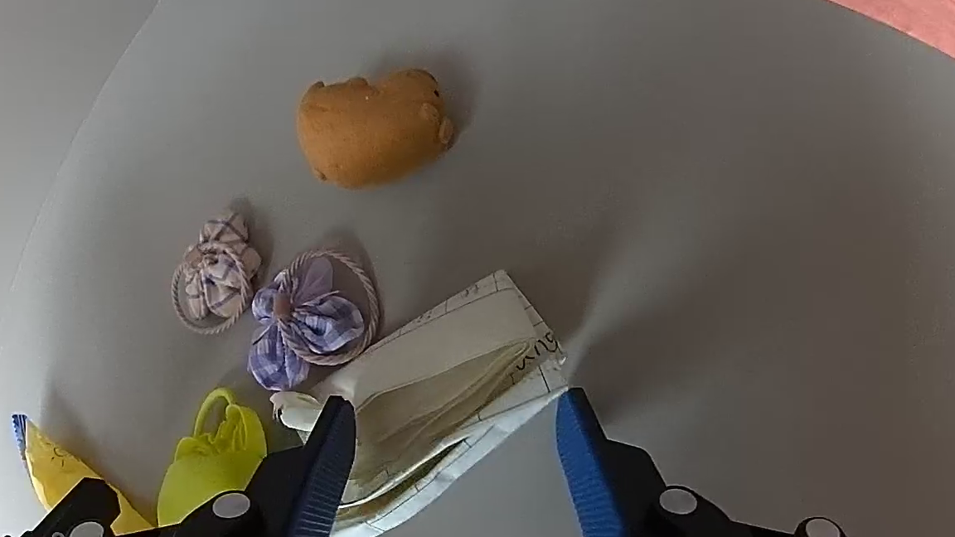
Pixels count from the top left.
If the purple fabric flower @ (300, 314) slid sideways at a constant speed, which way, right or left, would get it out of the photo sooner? left
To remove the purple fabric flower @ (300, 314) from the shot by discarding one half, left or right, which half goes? left
